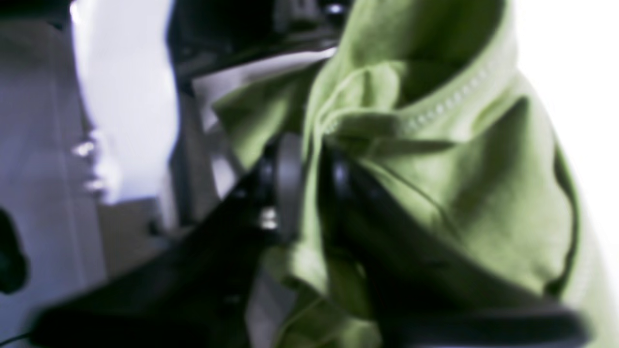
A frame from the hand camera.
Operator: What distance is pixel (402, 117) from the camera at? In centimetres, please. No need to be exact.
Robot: roughly 12 centimeters
